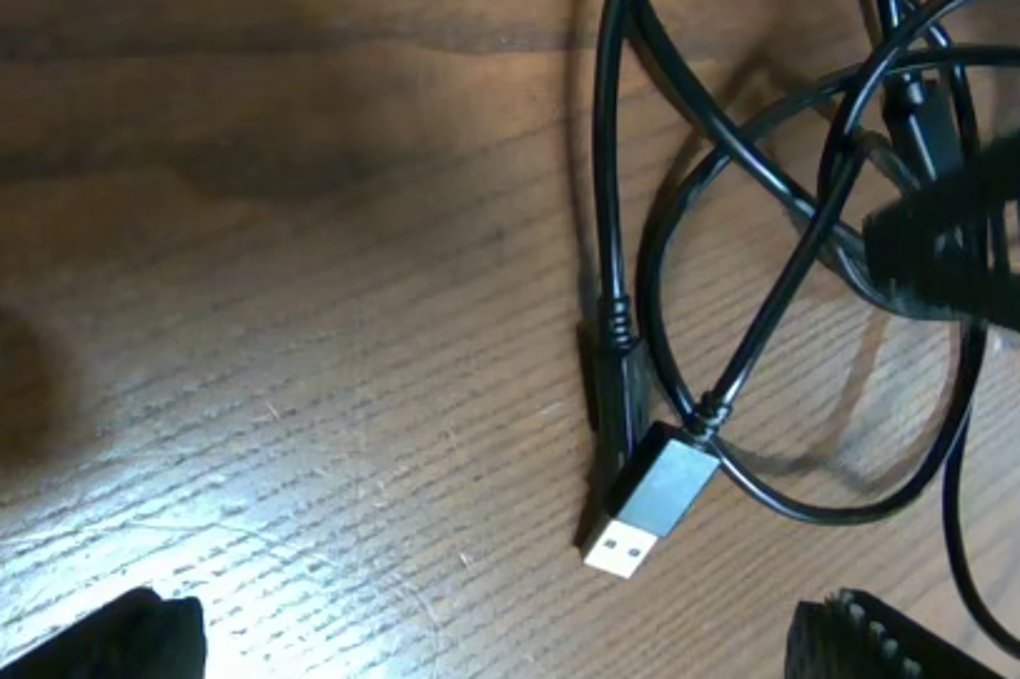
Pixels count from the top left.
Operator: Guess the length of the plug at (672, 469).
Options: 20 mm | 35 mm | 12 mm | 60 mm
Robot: 35 mm
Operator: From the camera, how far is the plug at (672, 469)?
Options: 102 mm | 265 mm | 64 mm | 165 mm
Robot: 165 mm
